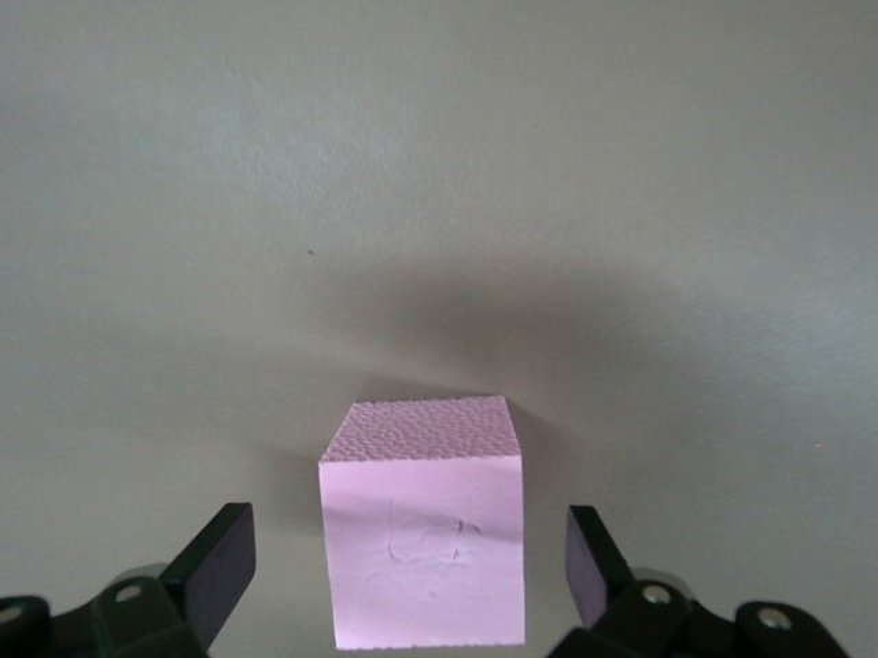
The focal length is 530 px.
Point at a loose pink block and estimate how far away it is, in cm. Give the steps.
Location: (421, 528)
Opposite edges: (324, 527), (523, 520)
Span in pixels = √((523 - 324)² + (527 - 520)²) = 199 px
Physical span ≈ 6.0 cm
Depth = focal length · physical span / span in pixels = 530 · 6.0 / 199 = 16.0 cm
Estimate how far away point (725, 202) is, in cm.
19.9
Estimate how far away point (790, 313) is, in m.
0.205
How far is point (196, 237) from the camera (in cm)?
20.4
